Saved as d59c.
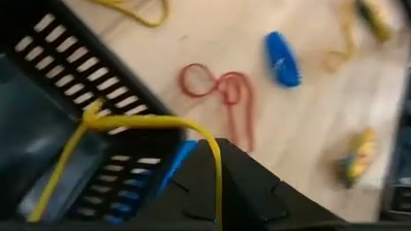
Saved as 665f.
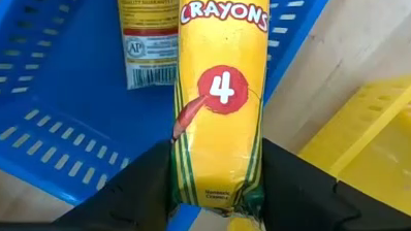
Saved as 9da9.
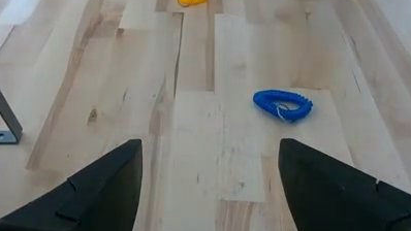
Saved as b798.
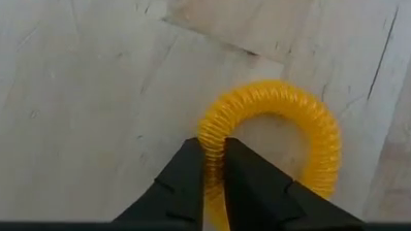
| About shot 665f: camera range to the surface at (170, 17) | 15.3 cm. |
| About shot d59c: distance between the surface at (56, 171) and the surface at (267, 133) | 19.3 cm. |
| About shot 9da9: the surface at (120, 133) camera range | 33.0 cm. |
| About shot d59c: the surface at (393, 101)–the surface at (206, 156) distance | 55.4 cm. |
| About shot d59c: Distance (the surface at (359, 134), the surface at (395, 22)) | 30.8 cm. |
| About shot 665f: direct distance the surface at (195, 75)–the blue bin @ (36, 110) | 11.9 cm. |
